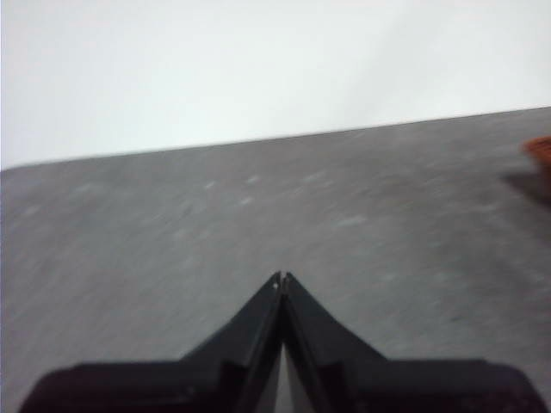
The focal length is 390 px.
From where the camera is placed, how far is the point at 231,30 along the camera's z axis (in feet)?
2.116

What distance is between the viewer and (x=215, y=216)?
47.4cm

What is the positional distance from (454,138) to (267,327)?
67.0 cm

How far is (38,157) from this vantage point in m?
0.686

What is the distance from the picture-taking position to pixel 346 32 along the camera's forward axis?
2.226 feet

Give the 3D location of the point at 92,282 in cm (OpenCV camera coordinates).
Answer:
(-17.9, 7.1, 37.1)

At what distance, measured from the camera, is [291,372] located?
0.109 metres

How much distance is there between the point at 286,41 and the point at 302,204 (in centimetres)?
33.2

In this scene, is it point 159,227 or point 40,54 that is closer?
point 159,227

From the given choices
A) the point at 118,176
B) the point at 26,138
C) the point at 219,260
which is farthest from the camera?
the point at 26,138

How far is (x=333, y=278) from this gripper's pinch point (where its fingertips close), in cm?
23.1

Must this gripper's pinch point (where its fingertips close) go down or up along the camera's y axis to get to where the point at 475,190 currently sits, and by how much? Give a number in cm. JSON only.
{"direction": "up", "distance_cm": 4.8}

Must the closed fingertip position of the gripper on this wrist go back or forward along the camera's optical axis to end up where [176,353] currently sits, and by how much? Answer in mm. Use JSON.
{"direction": "forward", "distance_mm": 156}

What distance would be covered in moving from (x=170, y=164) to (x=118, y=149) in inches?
4.98

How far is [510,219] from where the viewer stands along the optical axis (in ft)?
1.407

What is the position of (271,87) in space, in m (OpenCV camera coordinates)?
(-0.018, -0.214, 0.699)

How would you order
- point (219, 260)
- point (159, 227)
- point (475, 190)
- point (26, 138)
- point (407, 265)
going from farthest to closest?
point (26, 138) > point (475, 190) > point (159, 227) > point (219, 260) > point (407, 265)

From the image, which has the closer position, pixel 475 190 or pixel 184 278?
pixel 184 278

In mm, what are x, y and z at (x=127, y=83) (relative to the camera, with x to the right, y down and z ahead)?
(-257, -207, 655)

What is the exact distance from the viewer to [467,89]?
30.16 inches

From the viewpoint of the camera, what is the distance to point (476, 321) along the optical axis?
0.300 m

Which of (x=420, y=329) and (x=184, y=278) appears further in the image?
(x=184, y=278)

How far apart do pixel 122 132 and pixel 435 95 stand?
1.925ft

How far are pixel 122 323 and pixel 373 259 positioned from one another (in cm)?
23.0

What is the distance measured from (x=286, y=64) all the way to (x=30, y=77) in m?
0.415

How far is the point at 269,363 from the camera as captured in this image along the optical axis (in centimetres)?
10.2

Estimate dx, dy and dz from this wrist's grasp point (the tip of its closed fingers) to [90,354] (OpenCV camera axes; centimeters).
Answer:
(-14.2, 8.3, 16.0)
